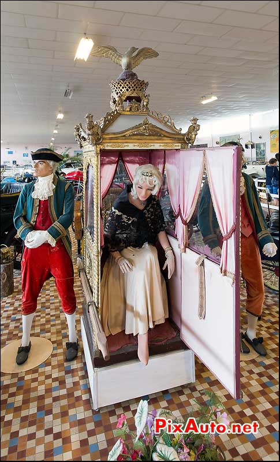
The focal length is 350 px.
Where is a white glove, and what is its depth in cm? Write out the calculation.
Pixel: (170, 263)
Edge pixels: (169, 278), (170, 250)
Size in the image = √((170 − 169)² + (278 − 250)²) = 28 px
Physical size ≈ 20.8 cm
Distance from the camera = focal length × physical size / size in the image = 350 × 20.8 / 28 = 260.0 cm
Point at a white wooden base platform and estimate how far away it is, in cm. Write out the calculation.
Pixel: (137, 375)
Edge pixels: (89, 379), (194, 369)
Size in the image = √((194 − 89)² + (379 − 369)²) = 105 px
Physical size ≈ 74.4 cm
Distance from the camera = focal length × physical size / size in the image = 350 × 74.4 / 105 = 248.0 cm
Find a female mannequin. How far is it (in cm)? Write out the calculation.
Pixel: (135, 261)
Edge pixels: (139, 358), (141, 166)
Size in the image = √((141 − 139)² + (358 − 166)²) = 192 px
Physical size ≈ 142.2 cm
Distance from the camera = focal length × physical size / size in the image = 350 × 142.2 / 192 = 259.2 cm
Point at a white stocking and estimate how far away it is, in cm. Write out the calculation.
Pixel: (26, 328)
Edge pixels: (24, 346), (29, 314)
Size in the image = √((29 − 24)² + (346 − 314)²) = 32 px
Physical size ≈ 26.0 cm
Distance from the camera = focal length × physical size / size in the image = 350 × 26.0 / 32 = 284.4 cm
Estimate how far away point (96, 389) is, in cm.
239.0
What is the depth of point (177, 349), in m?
2.586
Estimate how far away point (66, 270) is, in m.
2.893
